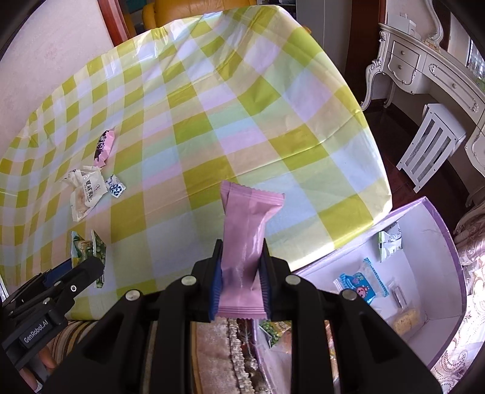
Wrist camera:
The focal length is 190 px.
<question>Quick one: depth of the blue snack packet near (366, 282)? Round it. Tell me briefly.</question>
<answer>21 centimetres.</answer>
